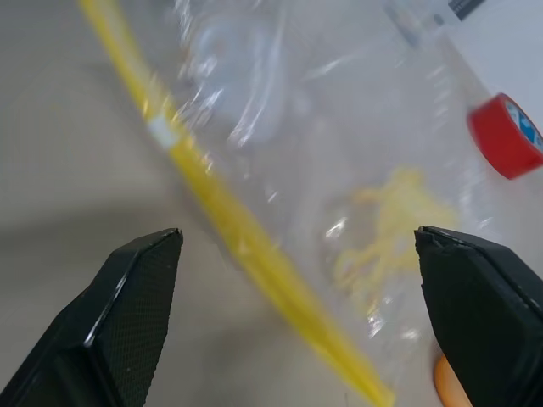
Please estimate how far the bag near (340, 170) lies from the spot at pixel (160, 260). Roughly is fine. around 16 centimetres
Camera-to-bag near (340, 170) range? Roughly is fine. around 22 centimetres
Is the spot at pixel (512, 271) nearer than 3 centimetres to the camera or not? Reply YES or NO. NO
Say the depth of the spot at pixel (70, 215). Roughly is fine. around 12 centimetres
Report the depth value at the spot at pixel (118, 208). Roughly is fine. around 13 centimetres
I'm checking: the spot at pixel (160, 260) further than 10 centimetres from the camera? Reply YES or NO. NO
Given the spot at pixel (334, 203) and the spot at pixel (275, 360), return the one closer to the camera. the spot at pixel (275, 360)
